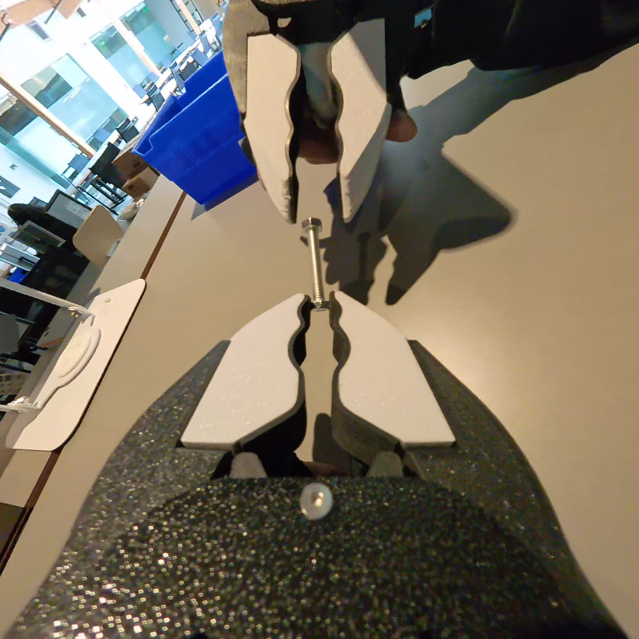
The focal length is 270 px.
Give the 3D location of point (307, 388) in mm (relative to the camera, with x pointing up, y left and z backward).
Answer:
(-46, 8, -179)

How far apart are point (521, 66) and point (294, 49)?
0.678 ft

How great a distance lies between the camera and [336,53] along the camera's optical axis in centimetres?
13.1

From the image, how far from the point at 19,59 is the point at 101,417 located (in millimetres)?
8148

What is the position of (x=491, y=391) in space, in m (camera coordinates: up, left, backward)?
(-0.035, -0.084, -0.130)

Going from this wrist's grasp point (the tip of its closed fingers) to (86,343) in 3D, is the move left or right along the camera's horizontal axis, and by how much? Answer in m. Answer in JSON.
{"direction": "left", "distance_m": 0.307}

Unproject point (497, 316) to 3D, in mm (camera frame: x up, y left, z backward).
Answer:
(2, -97, -146)

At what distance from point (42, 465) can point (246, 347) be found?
35.4cm

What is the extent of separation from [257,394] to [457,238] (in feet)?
0.559

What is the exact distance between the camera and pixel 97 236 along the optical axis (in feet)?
5.339

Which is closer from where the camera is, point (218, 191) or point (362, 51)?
point (362, 51)

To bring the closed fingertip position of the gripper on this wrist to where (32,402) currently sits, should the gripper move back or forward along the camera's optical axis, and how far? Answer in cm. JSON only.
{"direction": "forward", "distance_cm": 21.4}

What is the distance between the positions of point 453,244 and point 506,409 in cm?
10.7

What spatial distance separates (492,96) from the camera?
9.13 inches

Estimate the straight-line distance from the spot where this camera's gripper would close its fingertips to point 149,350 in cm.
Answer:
24.1

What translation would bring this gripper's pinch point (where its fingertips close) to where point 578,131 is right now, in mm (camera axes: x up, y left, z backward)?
(114, -171, -32)

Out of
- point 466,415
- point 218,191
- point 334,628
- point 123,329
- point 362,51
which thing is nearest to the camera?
point 334,628

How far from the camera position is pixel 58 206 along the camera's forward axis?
6.519 feet

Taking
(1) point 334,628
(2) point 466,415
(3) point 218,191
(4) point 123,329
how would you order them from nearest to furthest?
(1) point 334,628 → (2) point 466,415 → (4) point 123,329 → (3) point 218,191

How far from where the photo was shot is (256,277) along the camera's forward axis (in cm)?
26.5

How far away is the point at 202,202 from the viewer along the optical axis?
421 millimetres

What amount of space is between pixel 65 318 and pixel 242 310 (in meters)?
2.168

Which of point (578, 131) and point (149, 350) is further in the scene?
point (149, 350)

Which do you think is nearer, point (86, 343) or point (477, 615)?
point (477, 615)

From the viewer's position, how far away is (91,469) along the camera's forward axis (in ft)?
0.788

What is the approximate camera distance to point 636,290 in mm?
123

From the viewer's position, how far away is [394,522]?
4.7 centimetres
